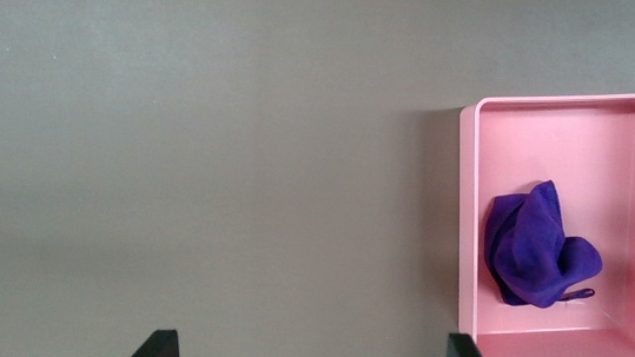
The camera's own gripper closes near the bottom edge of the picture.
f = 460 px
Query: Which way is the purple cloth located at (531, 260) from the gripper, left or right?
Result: Right
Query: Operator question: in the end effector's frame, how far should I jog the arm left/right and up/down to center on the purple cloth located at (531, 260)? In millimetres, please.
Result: Right: 220 millimetres, then down: 73 millimetres
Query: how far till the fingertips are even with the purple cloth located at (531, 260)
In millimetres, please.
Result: 337 millimetres
